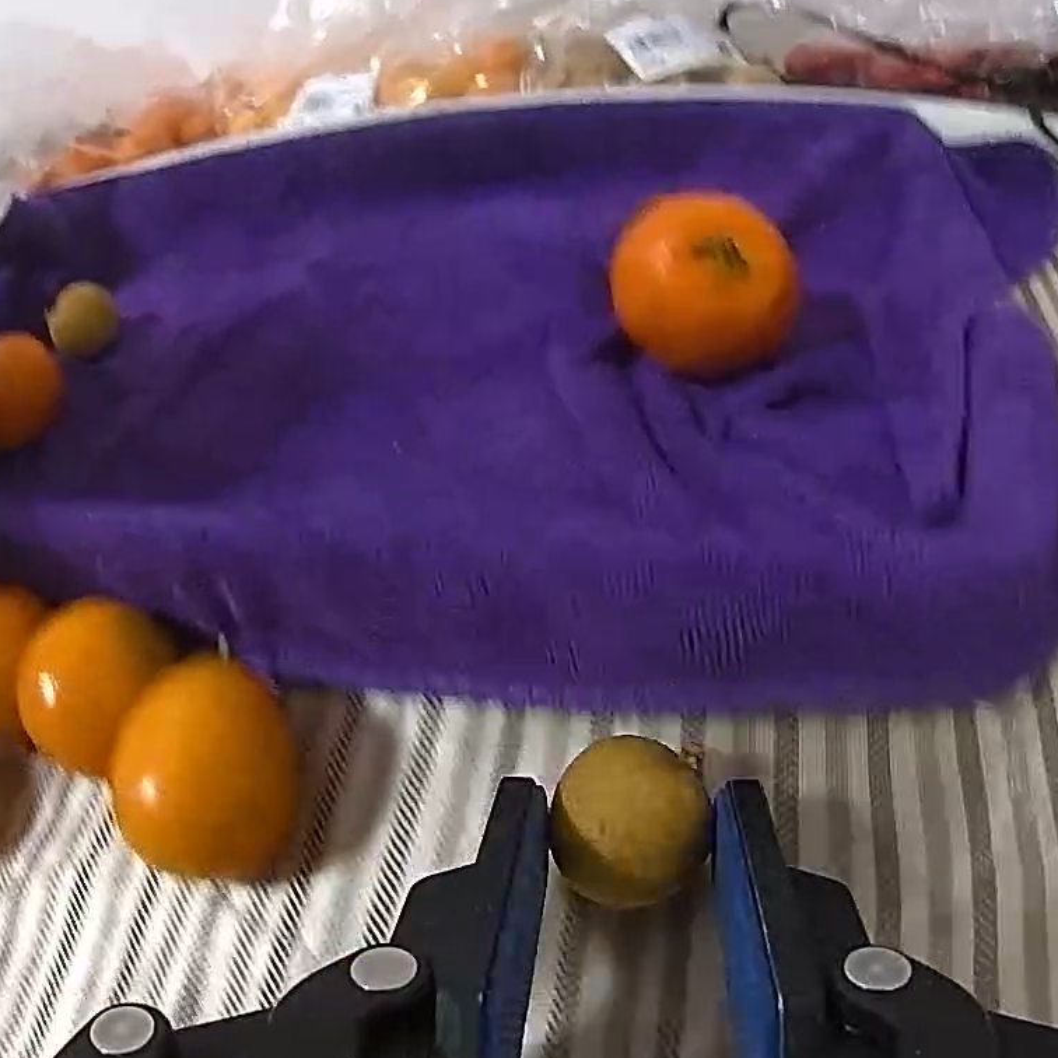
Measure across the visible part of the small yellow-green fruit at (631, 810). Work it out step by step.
True size: about 2.5 cm
Edge pixels: (631, 735), (631, 910)
Apparent size = 910 - 735 = 175 px
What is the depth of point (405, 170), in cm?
28.0
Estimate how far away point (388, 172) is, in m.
0.281
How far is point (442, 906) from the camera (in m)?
0.088
